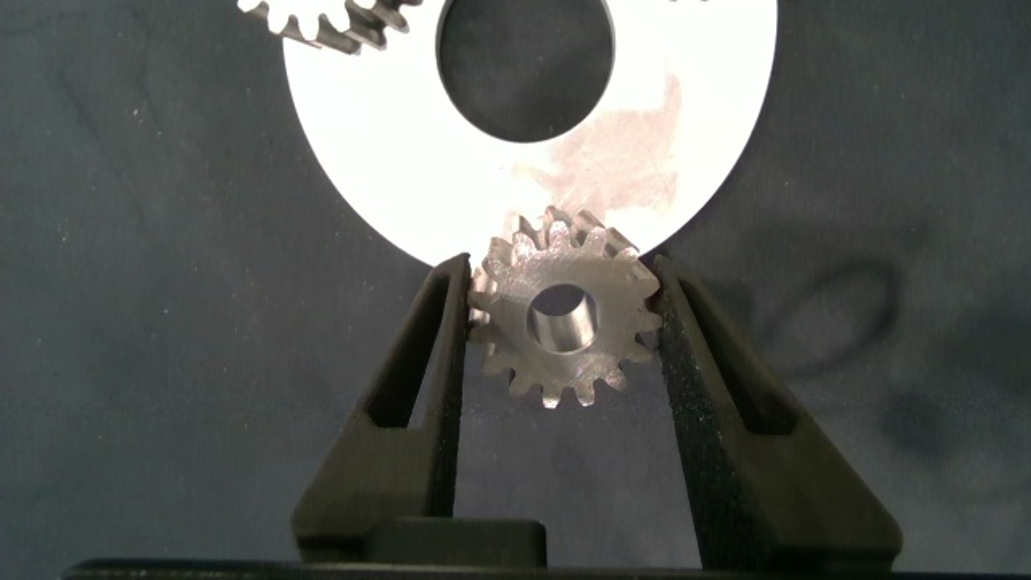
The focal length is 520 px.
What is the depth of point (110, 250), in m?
0.175
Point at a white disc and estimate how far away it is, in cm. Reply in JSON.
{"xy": [438, 182], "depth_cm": 16.0}
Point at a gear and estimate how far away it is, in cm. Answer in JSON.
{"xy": [564, 348], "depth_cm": 11.2}
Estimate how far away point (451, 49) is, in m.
0.152
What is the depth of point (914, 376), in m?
0.181
